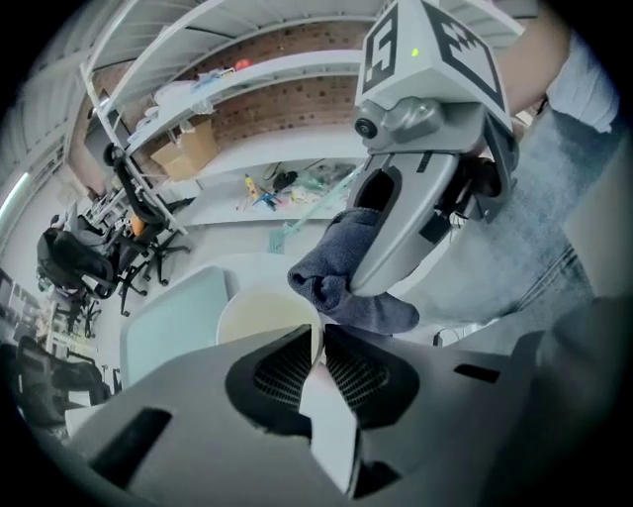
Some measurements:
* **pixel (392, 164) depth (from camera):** 8 cm
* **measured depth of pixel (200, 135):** 64 cm
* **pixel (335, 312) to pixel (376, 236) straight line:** 6 cm
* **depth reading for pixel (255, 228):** 122 cm
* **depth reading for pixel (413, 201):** 6 cm
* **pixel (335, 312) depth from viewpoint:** 10 cm
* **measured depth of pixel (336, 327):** 10 cm
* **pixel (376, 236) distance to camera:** 8 cm
